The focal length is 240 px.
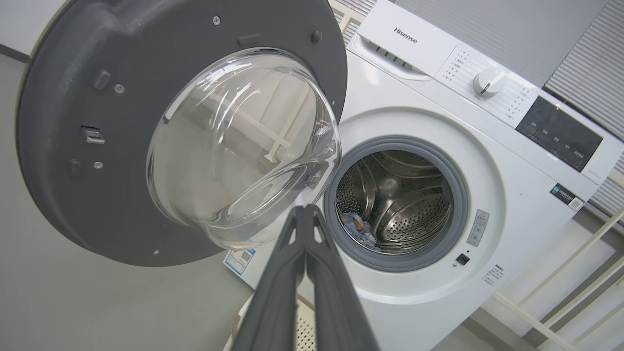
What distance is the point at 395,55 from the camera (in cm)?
48.0

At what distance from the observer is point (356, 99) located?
50.1 cm

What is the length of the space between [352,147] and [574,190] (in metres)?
0.42

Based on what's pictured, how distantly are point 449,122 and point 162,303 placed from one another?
0.75 meters

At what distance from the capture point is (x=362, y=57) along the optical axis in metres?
0.49

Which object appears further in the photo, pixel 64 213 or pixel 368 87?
pixel 368 87

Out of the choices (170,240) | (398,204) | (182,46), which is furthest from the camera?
(398,204)

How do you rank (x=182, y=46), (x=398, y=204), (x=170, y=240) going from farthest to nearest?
(x=398, y=204) → (x=170, y=240) → (x=182, y=46)

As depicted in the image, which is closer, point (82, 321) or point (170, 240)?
point (170, 240)

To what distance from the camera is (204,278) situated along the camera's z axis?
655 mm

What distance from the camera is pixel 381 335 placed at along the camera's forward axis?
57.1 centimetres

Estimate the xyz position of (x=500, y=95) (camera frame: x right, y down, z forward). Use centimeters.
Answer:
(38.9, -15.2, 47.1)

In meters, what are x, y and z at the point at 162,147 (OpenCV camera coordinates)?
(-0.133, -0.019, 0.210)

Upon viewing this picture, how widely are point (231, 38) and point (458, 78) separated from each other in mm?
463

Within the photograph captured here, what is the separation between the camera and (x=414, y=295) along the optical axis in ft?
1.79

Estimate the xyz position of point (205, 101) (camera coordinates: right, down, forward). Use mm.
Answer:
(-95, -62, 214)

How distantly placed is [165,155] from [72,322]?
493 millimetres

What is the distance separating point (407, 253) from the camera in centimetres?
56.2

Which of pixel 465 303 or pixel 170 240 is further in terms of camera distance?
pixel 465 303

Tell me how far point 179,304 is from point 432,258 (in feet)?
1.97

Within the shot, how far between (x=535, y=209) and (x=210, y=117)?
0.57 meters

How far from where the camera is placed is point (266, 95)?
0.25m

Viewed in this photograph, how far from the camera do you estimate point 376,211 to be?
2.727 feet
